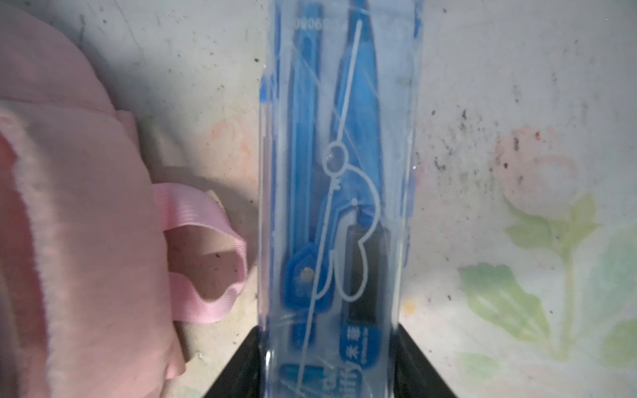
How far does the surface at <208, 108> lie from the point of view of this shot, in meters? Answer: 0.130 m.
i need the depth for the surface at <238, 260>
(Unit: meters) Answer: 0.134 m.
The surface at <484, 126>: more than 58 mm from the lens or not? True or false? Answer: True.
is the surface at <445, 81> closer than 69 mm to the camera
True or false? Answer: False.
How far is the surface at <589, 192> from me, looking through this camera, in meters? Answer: 0.106 m.
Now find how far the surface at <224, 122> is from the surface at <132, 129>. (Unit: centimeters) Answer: 5.6 cm.
